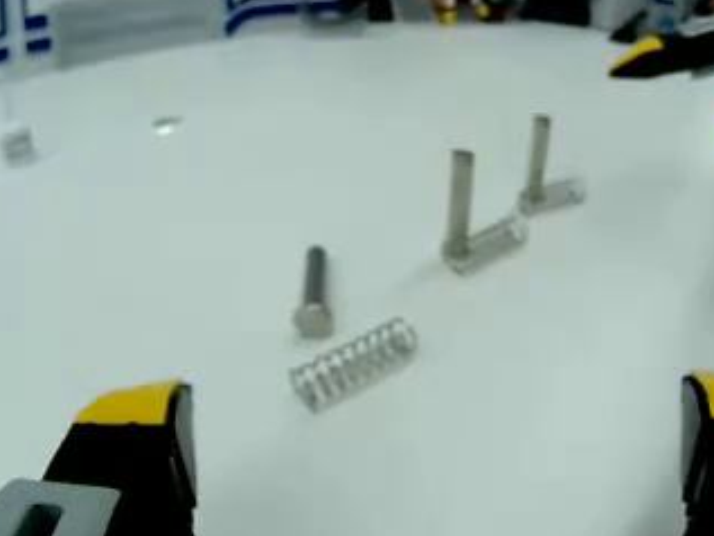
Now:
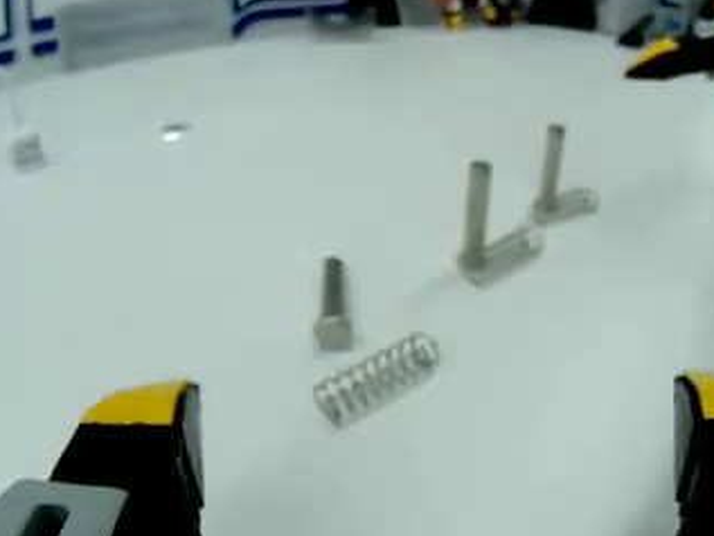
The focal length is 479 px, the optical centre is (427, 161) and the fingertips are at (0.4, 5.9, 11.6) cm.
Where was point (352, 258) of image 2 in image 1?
[336, 248]
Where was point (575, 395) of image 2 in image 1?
[558, 385]
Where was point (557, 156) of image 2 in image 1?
[543, 147]
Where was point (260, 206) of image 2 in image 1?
[246, 198]
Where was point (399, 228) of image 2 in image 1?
[384, 218]
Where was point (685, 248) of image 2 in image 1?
[673, 241]
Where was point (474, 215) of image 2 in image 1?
[457, 204]
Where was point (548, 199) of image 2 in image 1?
[534, 189]
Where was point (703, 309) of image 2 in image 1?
[692, 302]
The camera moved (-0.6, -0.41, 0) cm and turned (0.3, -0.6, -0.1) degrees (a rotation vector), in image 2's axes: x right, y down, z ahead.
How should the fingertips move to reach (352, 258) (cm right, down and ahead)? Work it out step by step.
Same point in image 1: (336, 248)
Lens distortion: small
With the camera's turn undone = (336, 248) rotated by (-0.3, 0.6, 0.1) degrees = (341, 250)
Parallax in x = 341 - 352 = -11 px
Pixels from centre = 341 - 427 = -86 px
Depth = (focal length × move right - pixels from centre × move ahead) / parallax = (479 × (-0.6) - (-86) × 0) / (-11) = (-287.4 - 0) / (-11) = -287.4 / (-11) = 26.1 cm
Right of the camera ≈ -4.2 cm
Down from the camera ≈ 5.5 cm
From the fingertips = (right, down, depth) - fingertips = (-4.2, 5.5, 26.1) - (0.4, 5.9, 11.6) = (-4.6, -0.4, 14.5) cm
Between the fingers? no
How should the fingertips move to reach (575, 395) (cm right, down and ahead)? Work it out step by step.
Same point in image 1: (558, 385)
Lens distortion: too large to triangulate
Depth ≈ 16.8 cm
Right of the camera ≈ 5.9 cm
Down from the camera ≈ 9.3 cm
From the fingertips = (right, down, depth) - fingertips = (5.9, 9.3, 16.8) - (0.4, 5.9, 11.6) = (5.5, 3.4, 5.2) cm
Between the fingers? no
